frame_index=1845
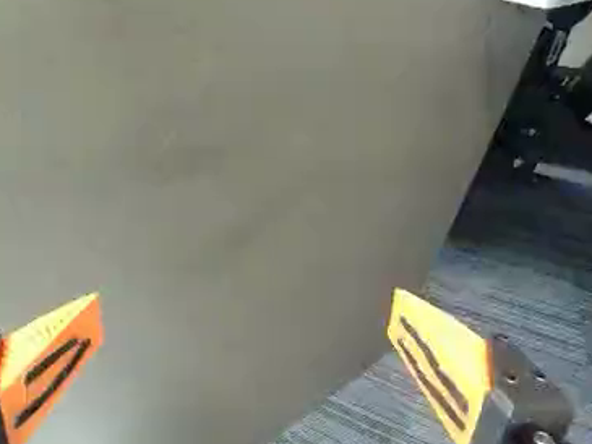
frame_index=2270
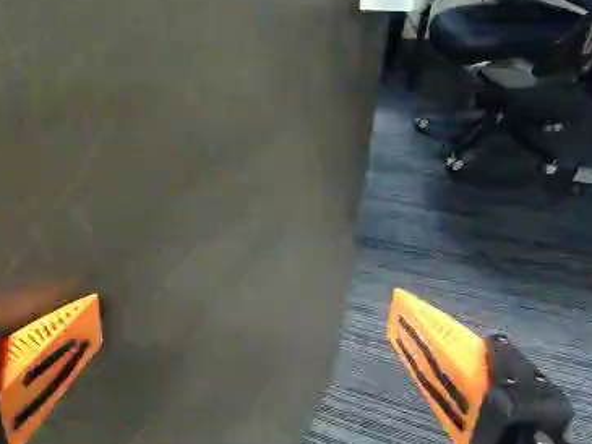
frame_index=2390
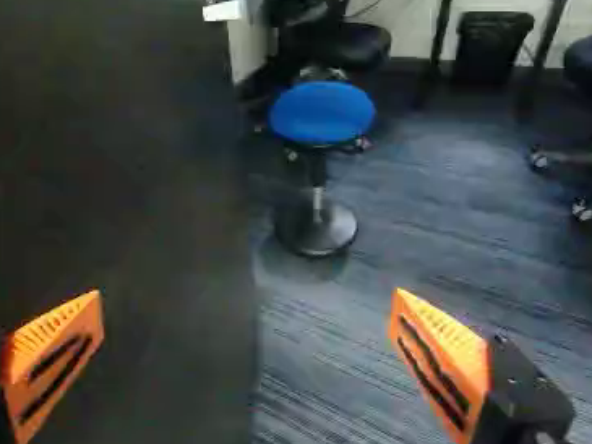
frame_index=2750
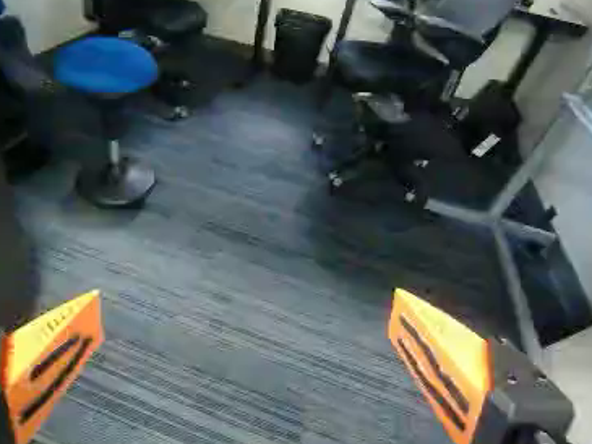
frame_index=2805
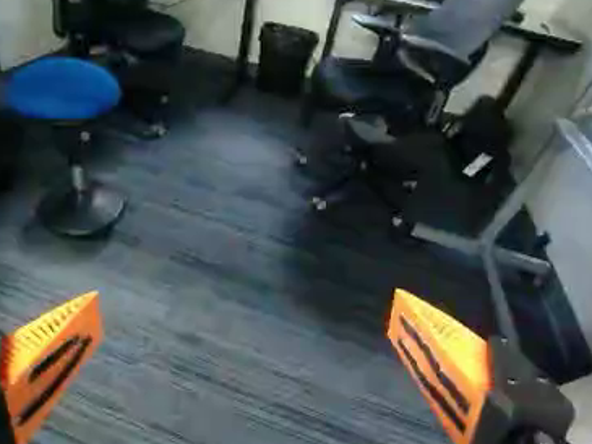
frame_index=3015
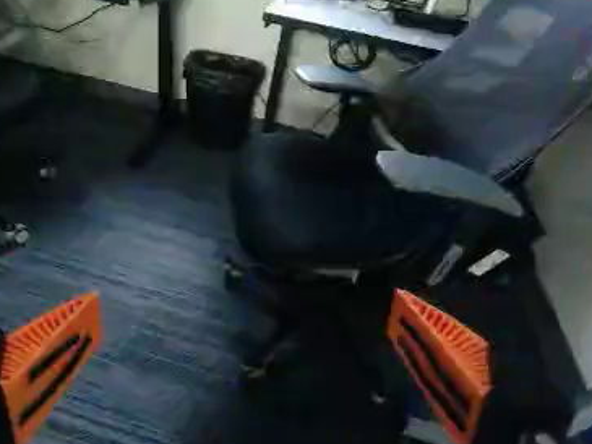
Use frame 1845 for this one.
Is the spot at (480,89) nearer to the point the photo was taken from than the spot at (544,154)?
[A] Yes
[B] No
A

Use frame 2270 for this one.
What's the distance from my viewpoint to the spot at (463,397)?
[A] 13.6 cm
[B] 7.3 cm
A

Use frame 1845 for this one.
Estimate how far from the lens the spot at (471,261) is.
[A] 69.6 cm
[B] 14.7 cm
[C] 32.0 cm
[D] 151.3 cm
D

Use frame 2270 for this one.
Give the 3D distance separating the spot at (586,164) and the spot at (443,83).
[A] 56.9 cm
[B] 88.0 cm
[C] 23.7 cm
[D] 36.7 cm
B

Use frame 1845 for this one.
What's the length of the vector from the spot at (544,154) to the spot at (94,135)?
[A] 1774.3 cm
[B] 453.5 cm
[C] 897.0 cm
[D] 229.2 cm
D

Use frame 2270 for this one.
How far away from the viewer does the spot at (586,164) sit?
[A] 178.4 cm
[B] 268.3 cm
A

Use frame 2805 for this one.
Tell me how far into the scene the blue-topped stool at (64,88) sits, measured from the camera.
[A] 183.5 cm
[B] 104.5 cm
B

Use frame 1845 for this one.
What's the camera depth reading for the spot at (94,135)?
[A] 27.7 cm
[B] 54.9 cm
A

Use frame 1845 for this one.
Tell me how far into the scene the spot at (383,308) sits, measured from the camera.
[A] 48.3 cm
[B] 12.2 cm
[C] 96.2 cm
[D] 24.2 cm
C

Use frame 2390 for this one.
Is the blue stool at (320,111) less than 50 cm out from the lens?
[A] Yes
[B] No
B

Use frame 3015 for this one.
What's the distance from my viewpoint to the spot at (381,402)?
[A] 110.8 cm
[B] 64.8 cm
A

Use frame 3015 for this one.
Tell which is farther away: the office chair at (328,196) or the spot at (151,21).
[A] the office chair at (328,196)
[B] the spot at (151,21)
B

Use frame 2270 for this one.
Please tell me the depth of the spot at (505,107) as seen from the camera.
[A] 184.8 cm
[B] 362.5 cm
A

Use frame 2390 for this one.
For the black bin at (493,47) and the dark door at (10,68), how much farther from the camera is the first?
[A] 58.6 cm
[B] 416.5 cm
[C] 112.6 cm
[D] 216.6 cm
D

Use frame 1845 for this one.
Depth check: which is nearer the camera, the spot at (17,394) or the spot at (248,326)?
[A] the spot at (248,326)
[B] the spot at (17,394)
B

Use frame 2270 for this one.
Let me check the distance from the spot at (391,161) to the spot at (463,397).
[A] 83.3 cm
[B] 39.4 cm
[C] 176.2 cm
C

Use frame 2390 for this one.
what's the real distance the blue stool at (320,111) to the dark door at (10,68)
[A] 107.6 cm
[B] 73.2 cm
A

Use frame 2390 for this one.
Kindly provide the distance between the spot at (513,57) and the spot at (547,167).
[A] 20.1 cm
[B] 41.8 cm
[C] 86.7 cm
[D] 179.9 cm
C

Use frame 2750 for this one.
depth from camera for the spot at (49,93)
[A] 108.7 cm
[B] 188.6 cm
B

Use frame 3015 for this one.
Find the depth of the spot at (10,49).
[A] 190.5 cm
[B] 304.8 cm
A

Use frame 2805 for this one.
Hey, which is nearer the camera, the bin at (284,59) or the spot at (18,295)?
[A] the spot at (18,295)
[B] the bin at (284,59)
A

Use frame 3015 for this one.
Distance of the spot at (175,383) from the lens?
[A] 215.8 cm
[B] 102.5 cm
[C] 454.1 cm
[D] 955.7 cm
B

